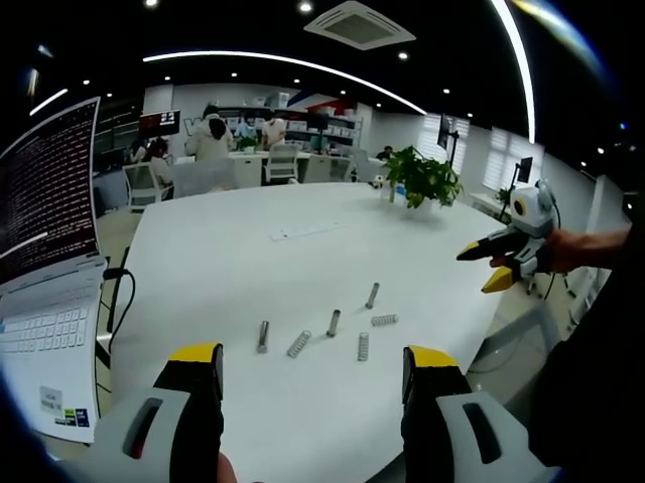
Q1. Camera distance of the spot at x=226, y=196? A rough figure will do.
A1. Around 949 millimetres

Q2. Depth estimate for the spot at x=142, y=275, please. A rough figure will do.
A2. Around 393 millimetres

Q3. Tell me how far it is between the spot at x=142, y=275 and the spot at x=228, y=383. A rough figure will do.
A3. Around 366 millimetres

Q4. Check which of the spot at x=234, y=250 and the spot at x=228, y=383 is farther from the camera.
A4. The spot at x=234, y=250

Q5. Relative to the camera, is the spot at x=268, y=246 farther off than the spot at x=231, y=105?
A5. No

Q6. What's the camera's distance to the spot at x=384, y=277? A rough figure will do.
A6. Around 509 millimetres

Q7. How far apart are the spot at x=234, y=250 and the spot at x=226, y=196 in real space, point to point? A rough figure will do.
A7. Around 529 millimetres

